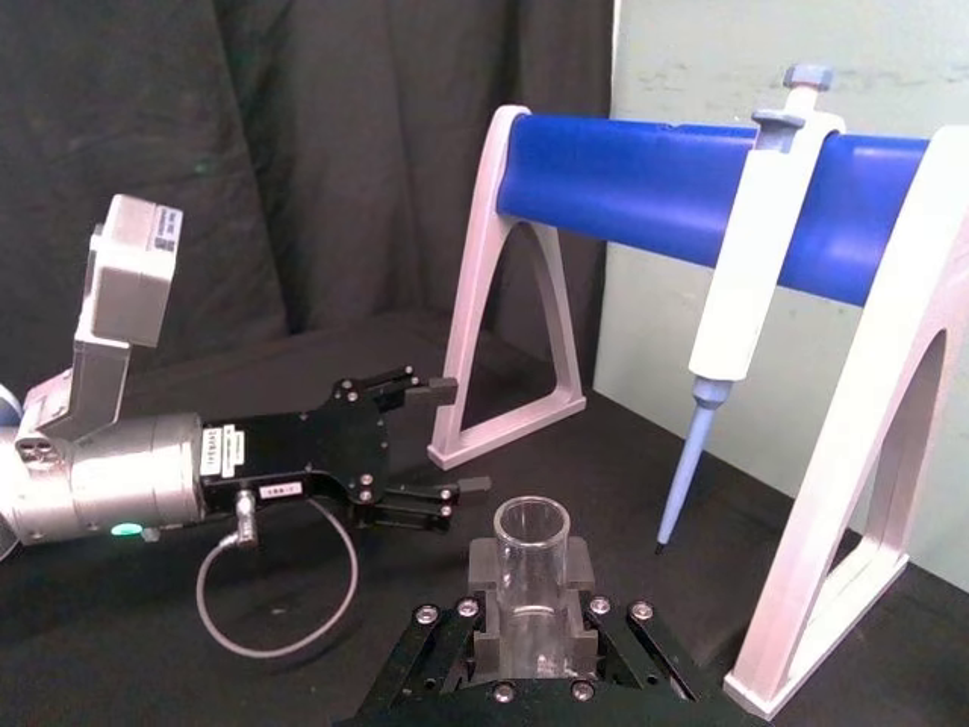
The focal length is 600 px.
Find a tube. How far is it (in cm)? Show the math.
Pixel: (530, 523)
Opposite edges: (497, 587), (565, 587)
Apparent size = 565 - 497 = 68 px
True size ≈ 1.6 cm
Depth = focal length · true size / apparent size = 600 · 1.6 / 68 = 14.1 cm
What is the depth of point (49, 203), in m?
0.567
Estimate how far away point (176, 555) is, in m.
0.413
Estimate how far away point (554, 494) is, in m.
0.472
